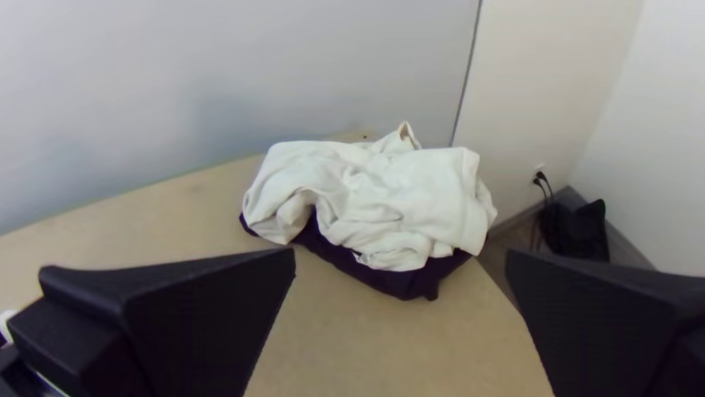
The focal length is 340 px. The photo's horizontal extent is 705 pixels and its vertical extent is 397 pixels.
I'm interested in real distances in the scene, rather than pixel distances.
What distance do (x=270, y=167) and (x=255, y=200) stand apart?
45mm

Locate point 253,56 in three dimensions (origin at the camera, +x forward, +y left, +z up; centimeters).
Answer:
(48.8, 16.0, 21.6)

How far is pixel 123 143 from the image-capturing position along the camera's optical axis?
1.533 feet

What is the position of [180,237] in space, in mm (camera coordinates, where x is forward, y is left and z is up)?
(420, 233, -56)

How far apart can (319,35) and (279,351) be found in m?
0.459

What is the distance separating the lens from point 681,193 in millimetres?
934

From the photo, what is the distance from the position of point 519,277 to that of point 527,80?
90.4cm

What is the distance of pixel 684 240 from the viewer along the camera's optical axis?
0.966 metres

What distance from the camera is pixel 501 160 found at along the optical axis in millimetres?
1033

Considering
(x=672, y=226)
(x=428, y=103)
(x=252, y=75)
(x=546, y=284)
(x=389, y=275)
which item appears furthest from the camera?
(x=672, y=226)

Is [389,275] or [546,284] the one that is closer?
[546,284]

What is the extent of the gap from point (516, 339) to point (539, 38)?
0.760 metres

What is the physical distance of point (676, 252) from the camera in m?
1.019

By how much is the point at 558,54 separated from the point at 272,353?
1003mm

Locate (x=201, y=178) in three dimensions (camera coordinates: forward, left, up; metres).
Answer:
(0.501, 0.237, 0.028)

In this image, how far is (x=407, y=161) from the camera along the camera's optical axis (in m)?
0.374

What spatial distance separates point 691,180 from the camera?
870 mm

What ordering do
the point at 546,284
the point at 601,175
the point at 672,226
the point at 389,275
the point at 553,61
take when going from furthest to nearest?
1. the point at 601,175
2. the point at 672,226
3. the point at 553,61
4. the point at 389,275
5. the point at 546,284

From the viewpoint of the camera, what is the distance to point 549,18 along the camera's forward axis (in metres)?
0.682

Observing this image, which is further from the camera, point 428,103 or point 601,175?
point 601,175

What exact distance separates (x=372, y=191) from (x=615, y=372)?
1.021 ft

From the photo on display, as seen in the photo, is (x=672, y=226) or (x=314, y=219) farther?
(x=672, y=226)

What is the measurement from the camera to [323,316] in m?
0.356
